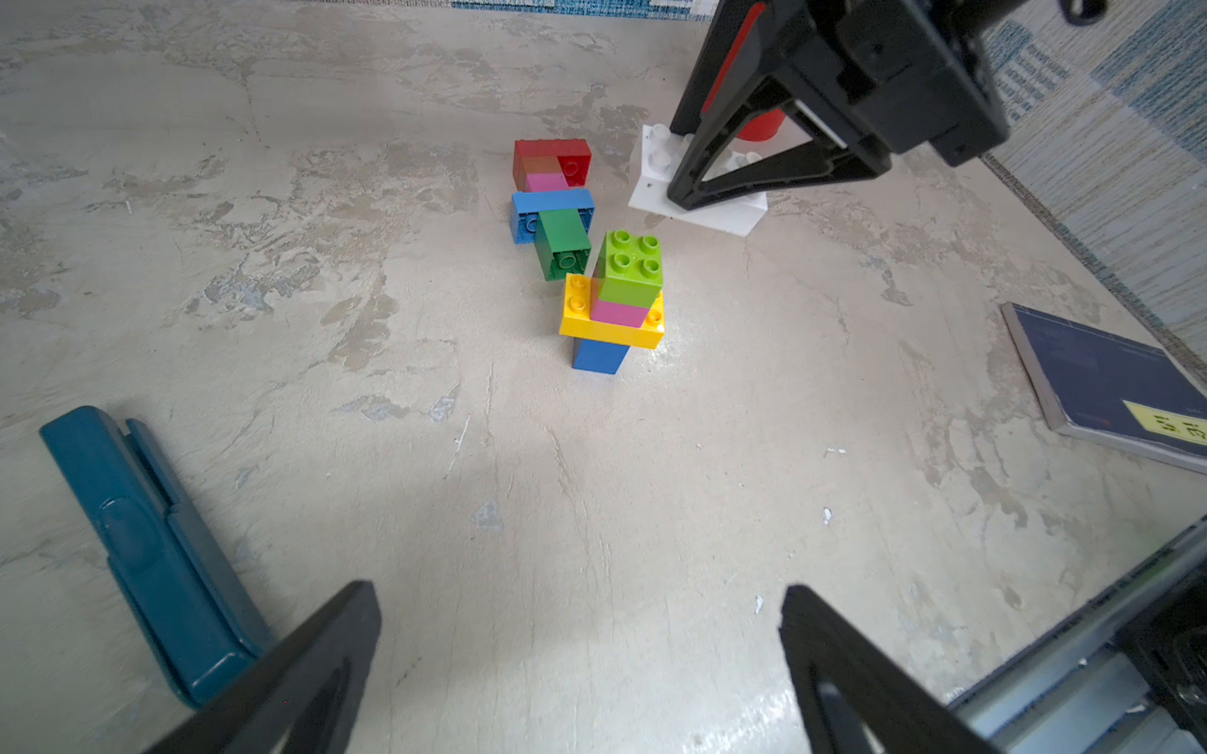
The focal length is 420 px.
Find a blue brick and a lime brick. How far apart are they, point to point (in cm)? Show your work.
Blue brick: pixel (597, 357), depth ≈ 28.4 cm
Lime brick: pixel (626, 268), depth ≈ 22.0 cm
Offset in the image plane ≈ 4.4 cm
Depth offset = 28.4 - 22.0 = 6.4 cm
Distance = √(offset in the image plane² + depth offset²) = √(4.4² + 6.4²) = 7.8 cm
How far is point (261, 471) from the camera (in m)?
0.230
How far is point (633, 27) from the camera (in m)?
0.542
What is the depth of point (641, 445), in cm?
27.9
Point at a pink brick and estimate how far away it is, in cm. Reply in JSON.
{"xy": [542, 181], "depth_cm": 33.4}
